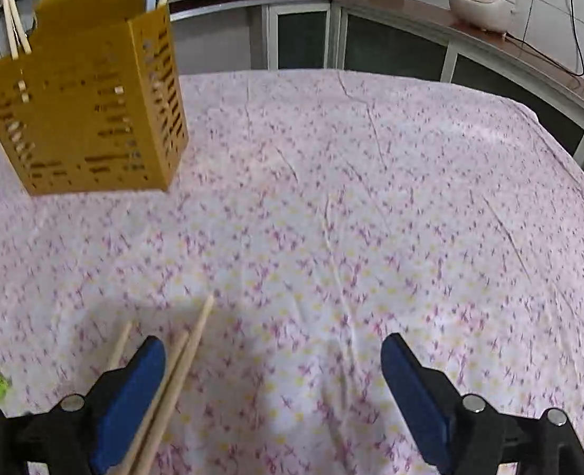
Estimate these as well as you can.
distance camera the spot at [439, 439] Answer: 6.6 cm
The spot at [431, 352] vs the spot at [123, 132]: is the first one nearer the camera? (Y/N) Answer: Y
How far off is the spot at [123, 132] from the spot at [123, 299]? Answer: 11.2 cm
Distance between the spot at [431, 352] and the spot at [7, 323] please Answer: 26.3 cm
